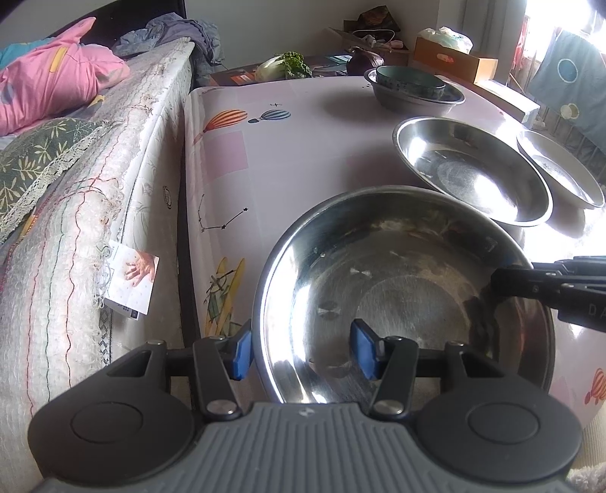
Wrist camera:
Please report the distance between the lens and the steel plate at (402, 296). I need it in millimeters. Answer in a sentence.

It's roughly 178 mm from the lens.

Give me the depth of the surface at (169, 86). I need it in millimeters. Tell me briefly.

Looks like 491 mm.

Depth-wise, the surface at (332, 92) or the surface at (515, 227): which comes first? Answer in a sentence.

It's the surface at (515, 227).

What is the depth value of the surface at (500, 354)? I need it in millimeters. Tell me briefly.

Looks like 150 mm.

what is distance of the surface at (281, 321) to the camera
I need it in millimeters. Tell me briefly.

Roughly 152 mm.

